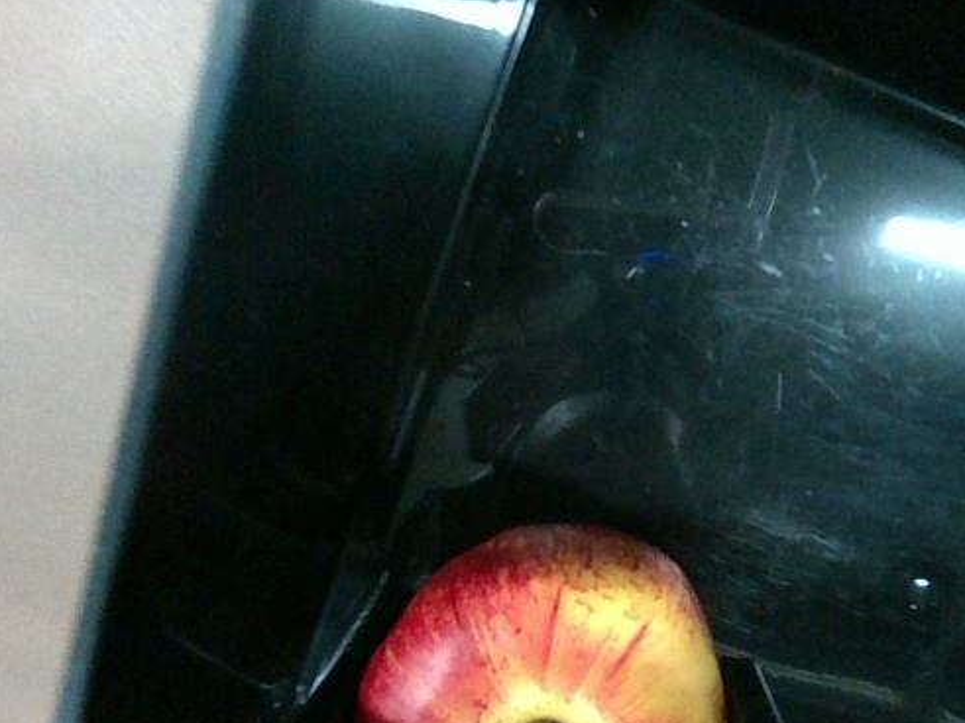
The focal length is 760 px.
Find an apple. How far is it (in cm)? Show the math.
Position in the image: (547, 716)
Edges: (358, 708), (726, 708)
Apparent size = 726 - 358 = 368 px
True size ≈ 6.5 cm
Distance from the camera = focal length * true size / apparent size = 760 * 6.5 / 368 = 13.4 cm
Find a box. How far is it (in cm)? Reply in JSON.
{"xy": [787, 340], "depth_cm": 19.0}
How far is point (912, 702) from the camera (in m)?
0.213
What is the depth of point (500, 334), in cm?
19.6
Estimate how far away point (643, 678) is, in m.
0.127
